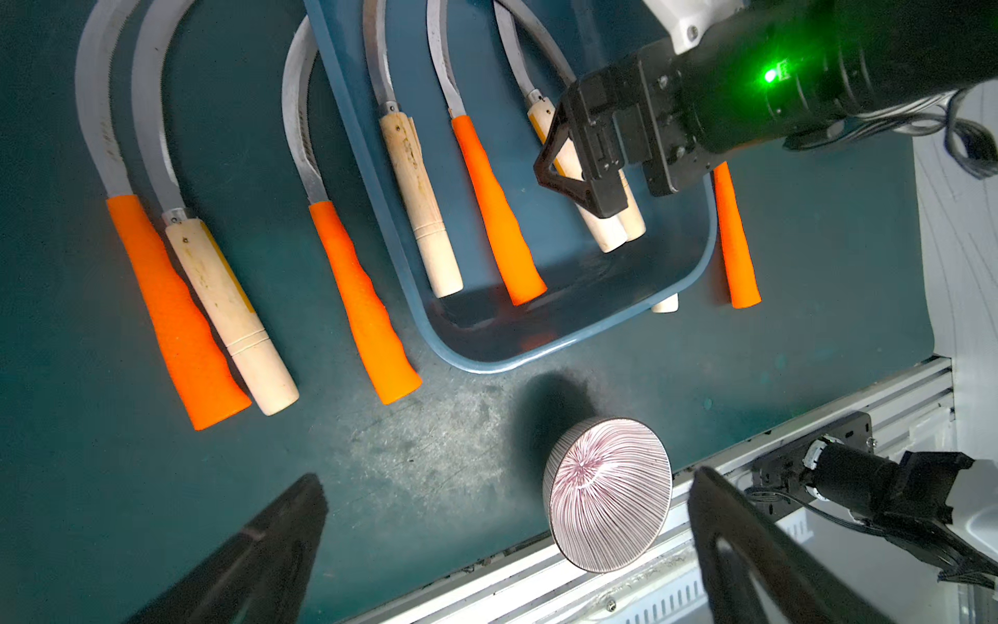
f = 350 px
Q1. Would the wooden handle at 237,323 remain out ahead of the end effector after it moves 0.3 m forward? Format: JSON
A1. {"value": false}

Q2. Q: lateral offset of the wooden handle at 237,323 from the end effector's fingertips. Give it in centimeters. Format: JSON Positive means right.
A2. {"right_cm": -16.4}

